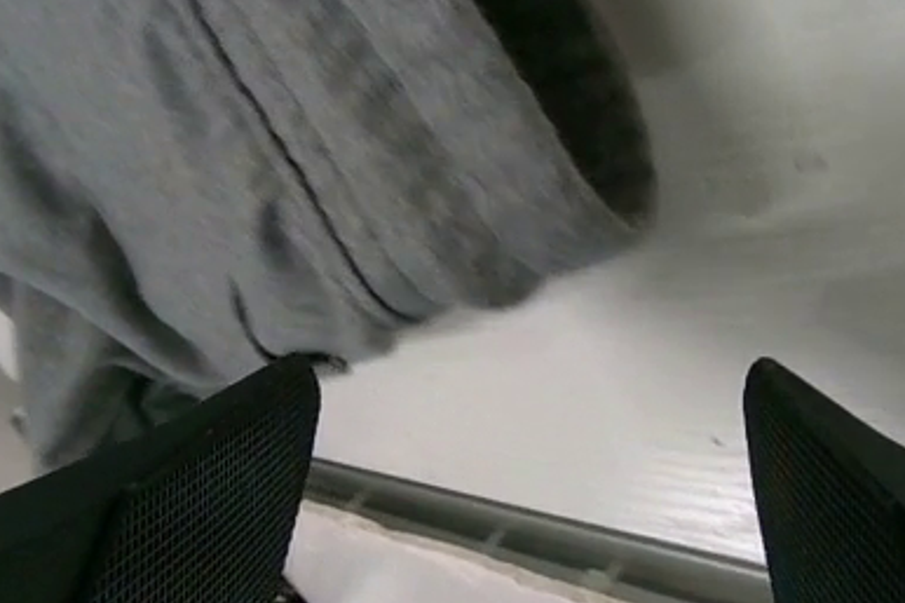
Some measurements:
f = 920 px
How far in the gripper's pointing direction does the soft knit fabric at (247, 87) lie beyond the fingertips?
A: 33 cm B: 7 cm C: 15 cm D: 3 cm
B: 7 cm
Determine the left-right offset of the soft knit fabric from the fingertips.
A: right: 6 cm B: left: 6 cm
B: left: 6 cm
